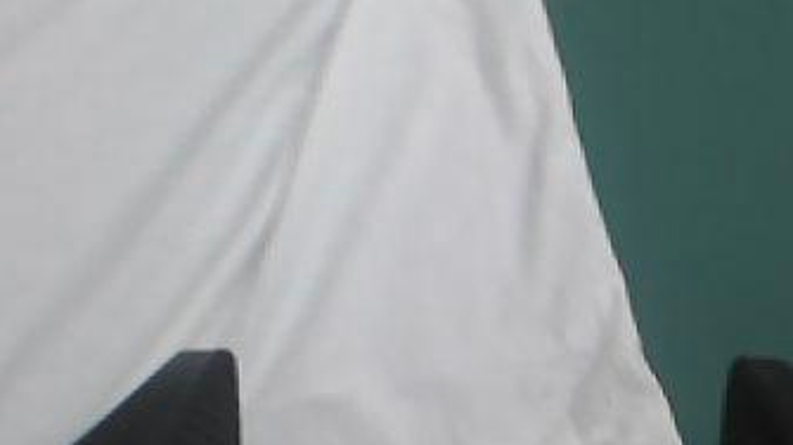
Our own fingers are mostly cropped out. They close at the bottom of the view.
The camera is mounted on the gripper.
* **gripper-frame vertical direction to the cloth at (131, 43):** down
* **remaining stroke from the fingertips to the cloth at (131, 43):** 37.9 cm
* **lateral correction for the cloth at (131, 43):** left: 14.6 cm
